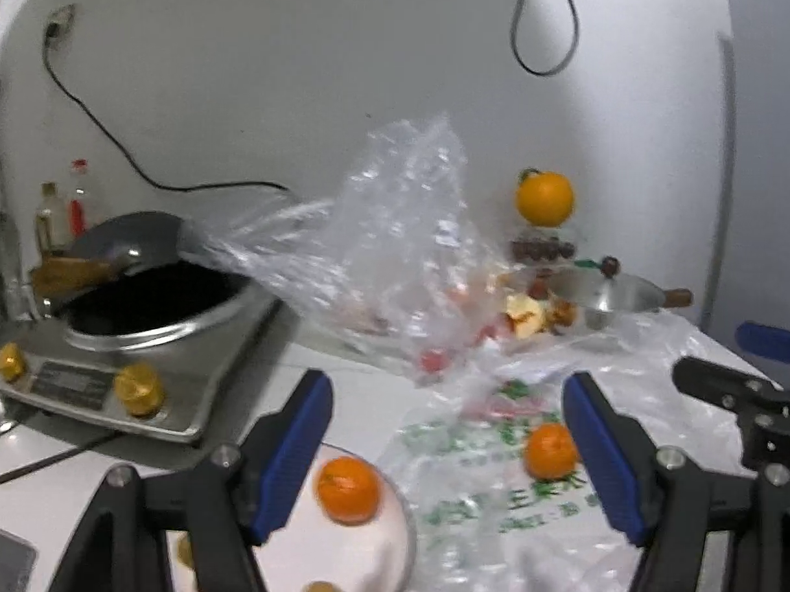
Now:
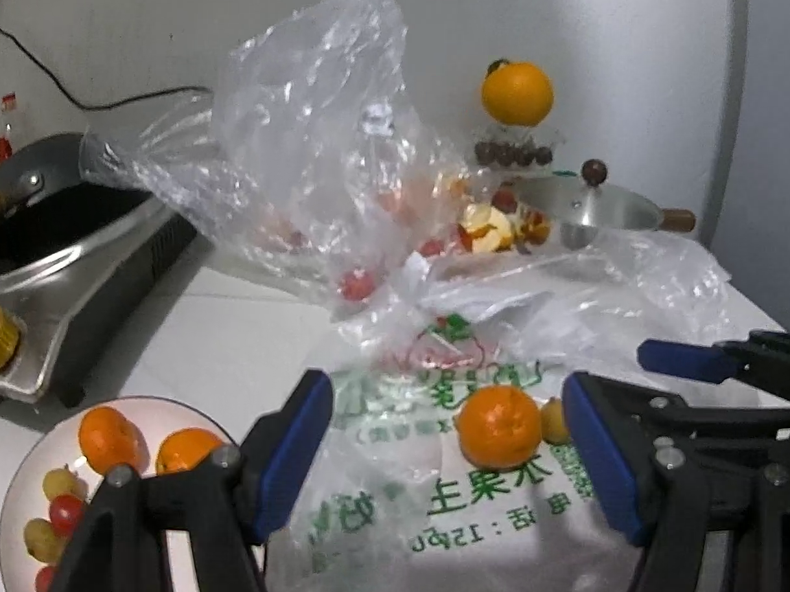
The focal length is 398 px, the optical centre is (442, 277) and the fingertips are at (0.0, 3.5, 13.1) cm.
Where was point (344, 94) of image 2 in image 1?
[422, 212]
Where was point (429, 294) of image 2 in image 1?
[500, 366]
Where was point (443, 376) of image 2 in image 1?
[506, 423]
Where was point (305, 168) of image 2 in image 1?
[393, 270]
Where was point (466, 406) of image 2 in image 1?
[525, 441]
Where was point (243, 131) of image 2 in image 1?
[339, 238]
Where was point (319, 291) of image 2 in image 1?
[402, 366]
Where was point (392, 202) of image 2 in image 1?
[459, 297]
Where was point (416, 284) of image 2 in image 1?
[490, 359]
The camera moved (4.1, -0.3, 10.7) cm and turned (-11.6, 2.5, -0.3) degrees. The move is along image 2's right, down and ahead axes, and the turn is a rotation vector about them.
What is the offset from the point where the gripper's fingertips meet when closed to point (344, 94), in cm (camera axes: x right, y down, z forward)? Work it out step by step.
In image 1: (422, 212)
Lens distortion: too large to triangulate
Depth ≈ 29.1 cm
Right of the camera ≈ -8.0 cm
Down from the camera ≈ -14.8 cm
Offset = (right, down, depth) - fingertips = (-8.0, -14.8, 29.1) - (0.0, 3.5, 13.1) = (-8.0, -18.3, 16.0) cm
Between the fingers? no
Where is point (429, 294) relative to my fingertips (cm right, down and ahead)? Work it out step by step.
In image 1: (500, 366)
Lens distortion: small
Without the rotation = (500, 366) rotated by (11.6, -2.5, 0.3) degrees = (481, 284)
Disparity in x = 481 - 429 = 52 px
Pixels from centre = 481 - 442 = 39 px
Depth = (focal length × move right - pixels from centre × move ahead) / disparity = (398 × 4.1 - 39 × 10.7) / 52 = (1631.8 - 417.3) / 52 = 1214.5 / 52 = 23.4 cm
Right of the camera = (x - centre x) × depth / focal length = (429 - 442) × 23.4 / 398 = -0.8 cm
Down from the camera = (y - centre y) × depth / focal length = (294 - 277) × 23.4 / 398 = 1.0 cm
Offset = (right, down, depth) - fingertips = (-0.8, 1.0, 23.4) - (0.0, 3.5, 13.1) = (-0.8, -2.5, 10.3) cm
Between the fingers? no
